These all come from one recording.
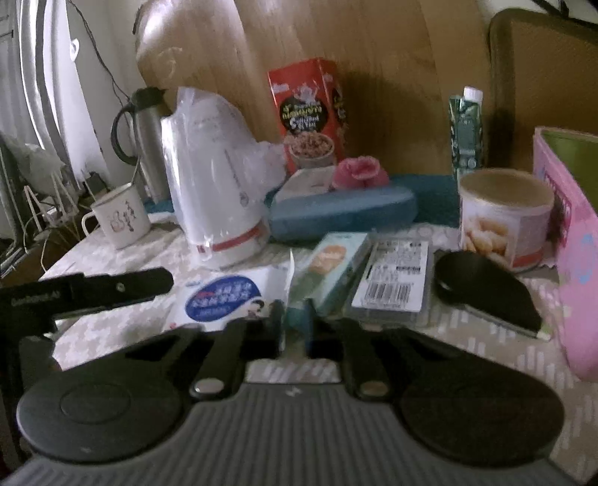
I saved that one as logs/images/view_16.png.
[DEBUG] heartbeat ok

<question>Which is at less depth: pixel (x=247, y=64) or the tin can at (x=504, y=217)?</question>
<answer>the tin can at (x=504, y=217)</answer>
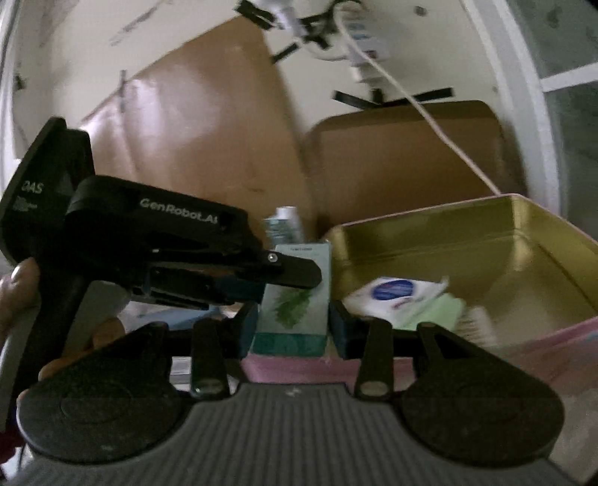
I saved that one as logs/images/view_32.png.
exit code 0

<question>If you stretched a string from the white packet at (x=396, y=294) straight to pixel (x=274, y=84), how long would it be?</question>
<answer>~412 mm</answer>
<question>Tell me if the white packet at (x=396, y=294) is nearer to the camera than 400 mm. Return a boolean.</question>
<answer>true</answer>
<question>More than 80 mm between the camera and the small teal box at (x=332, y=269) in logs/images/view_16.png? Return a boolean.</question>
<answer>true</answer>
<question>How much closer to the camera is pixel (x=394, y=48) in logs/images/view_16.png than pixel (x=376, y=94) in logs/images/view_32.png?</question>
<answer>91 mm</answer>
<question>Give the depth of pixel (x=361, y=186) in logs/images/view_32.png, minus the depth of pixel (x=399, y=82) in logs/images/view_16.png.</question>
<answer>95 mm</answer>
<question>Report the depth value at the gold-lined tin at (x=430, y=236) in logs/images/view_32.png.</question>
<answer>~381 mm</answer>
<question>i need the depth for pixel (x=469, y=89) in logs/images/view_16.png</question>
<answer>~270 mm</answer>
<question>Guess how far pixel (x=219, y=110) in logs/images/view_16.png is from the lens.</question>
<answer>~229 mm</answer>
